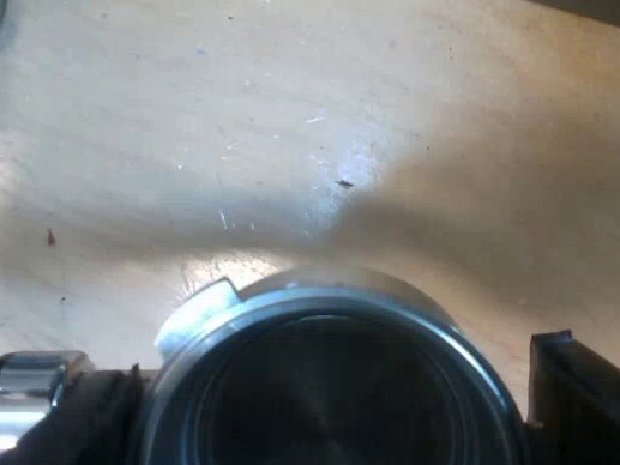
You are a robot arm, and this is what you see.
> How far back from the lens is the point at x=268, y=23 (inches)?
Roughly 8.8 in from the viewpoint.
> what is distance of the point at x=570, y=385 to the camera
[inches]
Maybe 3.8 in.
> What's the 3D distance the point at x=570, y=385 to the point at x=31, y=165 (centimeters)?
~20.4 cm
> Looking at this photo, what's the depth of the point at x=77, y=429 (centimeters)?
Its depth is about 9.3 cm.
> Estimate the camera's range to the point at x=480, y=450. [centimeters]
Looks like 11.5 cm.
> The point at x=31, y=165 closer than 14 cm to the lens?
no
